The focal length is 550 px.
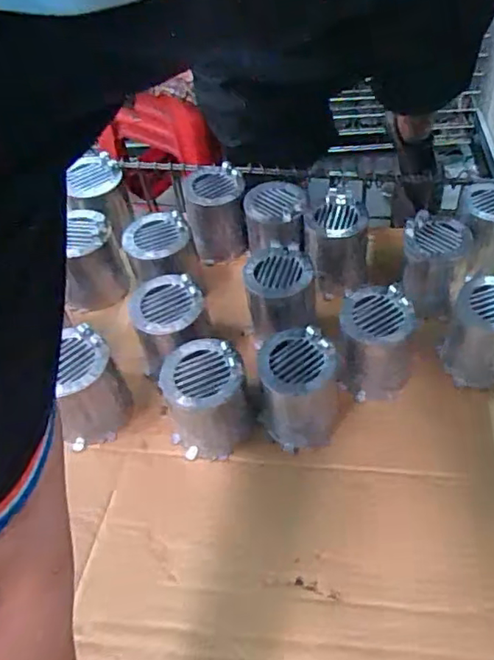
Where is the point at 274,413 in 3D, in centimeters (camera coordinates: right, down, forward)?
(3.4, 9.0, 63.5)

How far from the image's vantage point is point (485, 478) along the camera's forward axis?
599 mm

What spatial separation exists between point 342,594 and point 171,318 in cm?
33.7

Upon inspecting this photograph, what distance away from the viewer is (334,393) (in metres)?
0.636

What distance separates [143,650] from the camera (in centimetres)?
55.7

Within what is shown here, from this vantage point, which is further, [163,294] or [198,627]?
[163,294]

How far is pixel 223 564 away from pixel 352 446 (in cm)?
23.5

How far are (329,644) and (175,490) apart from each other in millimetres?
227

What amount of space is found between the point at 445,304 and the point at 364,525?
0.303 m

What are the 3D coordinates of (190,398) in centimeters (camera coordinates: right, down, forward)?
(-5.5, 6.8, 60.5)

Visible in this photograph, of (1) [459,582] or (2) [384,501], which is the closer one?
(1) [459,582]

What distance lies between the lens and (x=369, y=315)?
0.627 meters

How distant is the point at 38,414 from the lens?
29.8 cm

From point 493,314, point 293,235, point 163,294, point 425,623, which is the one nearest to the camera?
point 425,623

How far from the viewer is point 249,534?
61.6cm

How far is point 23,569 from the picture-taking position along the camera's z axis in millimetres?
305

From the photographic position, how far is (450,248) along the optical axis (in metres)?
0.674

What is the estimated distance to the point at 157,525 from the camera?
25.04 inches

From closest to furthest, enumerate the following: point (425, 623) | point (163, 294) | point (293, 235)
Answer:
point (425, 623) → point (163, 294) → point (293, 235)

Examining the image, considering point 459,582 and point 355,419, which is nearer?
point 459,582

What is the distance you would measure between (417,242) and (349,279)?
0.113 m

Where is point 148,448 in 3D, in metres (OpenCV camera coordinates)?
(-0.109, 0.134, 0.691)

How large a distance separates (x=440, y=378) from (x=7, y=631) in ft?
1.817
